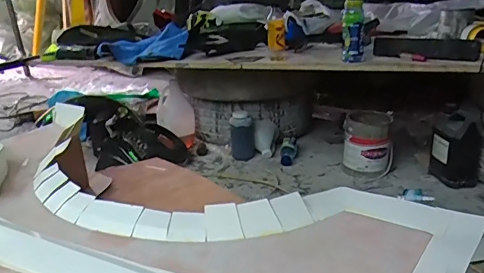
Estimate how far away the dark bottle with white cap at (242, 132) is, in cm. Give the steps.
Edge pixels: (241, 110), (244, 160)
Physical size ≈ 20.7 cm
Apparent size = √((244 − 241)² + (160 − 110)²) = 50 px
Focal length ≈ 440 px
Distance from the camera = focal length × physical size / apparent size = 440 × 20.7 / 50 = 182.2 cm
